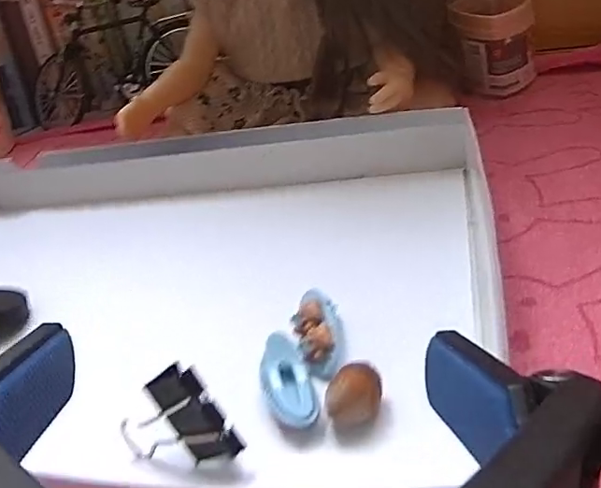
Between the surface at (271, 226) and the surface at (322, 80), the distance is 108 millimeters.
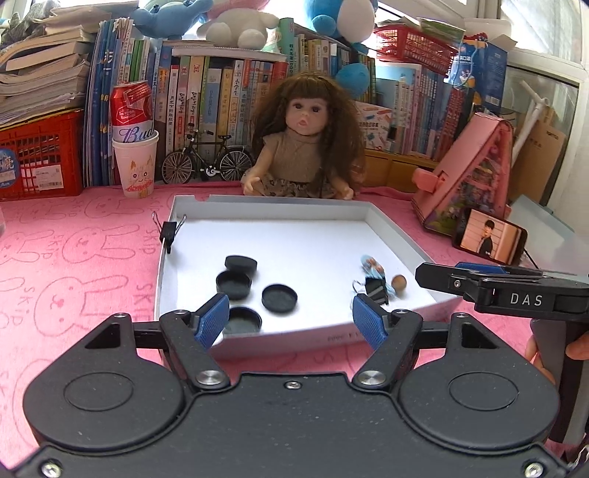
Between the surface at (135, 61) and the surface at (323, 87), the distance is 317 millimeters.
